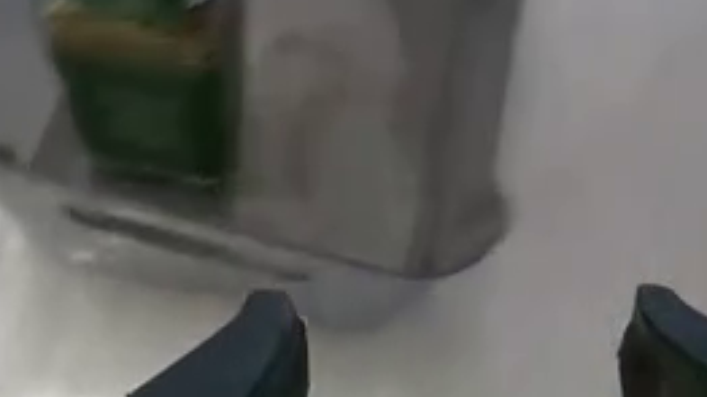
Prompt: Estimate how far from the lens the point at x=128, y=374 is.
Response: 0.249 m from the camera.

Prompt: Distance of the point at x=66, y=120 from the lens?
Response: It's roughly 0.273 m from the lens.

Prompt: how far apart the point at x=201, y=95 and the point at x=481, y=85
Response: Close to 0.102 m.

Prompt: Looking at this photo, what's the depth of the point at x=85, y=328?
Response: Roughly 0.252 m.

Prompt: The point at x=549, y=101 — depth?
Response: It's roughly 0.303 m from the lens.

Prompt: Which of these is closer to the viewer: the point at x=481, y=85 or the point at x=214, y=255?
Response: The point at x=214, y=255 is closer to the camera.

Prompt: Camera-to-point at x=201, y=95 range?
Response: Somewhere near 0.215 m.

